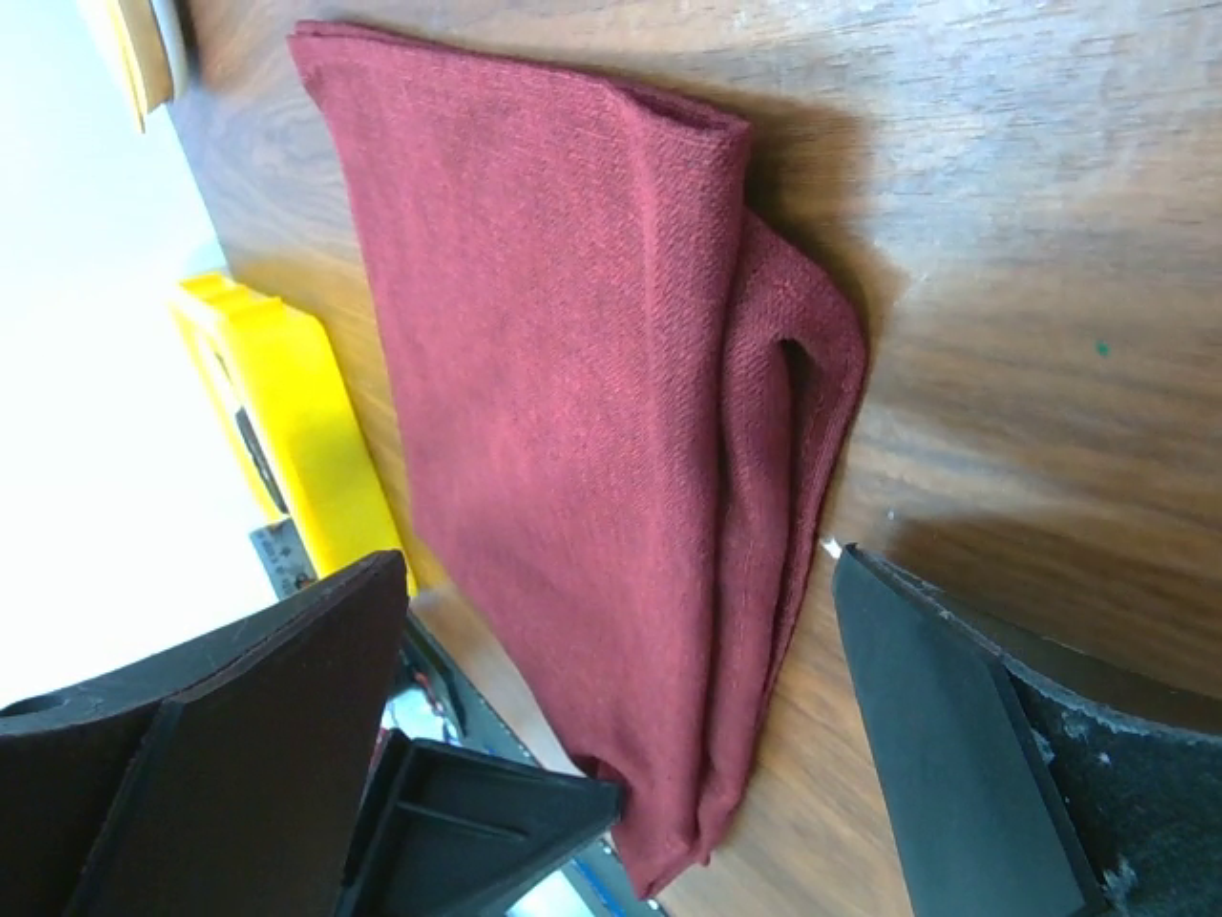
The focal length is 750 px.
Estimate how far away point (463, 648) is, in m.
0.536
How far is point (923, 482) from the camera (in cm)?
13.5
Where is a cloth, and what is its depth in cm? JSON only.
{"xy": [625, 373], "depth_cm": 18.8}
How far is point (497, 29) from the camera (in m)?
0.184
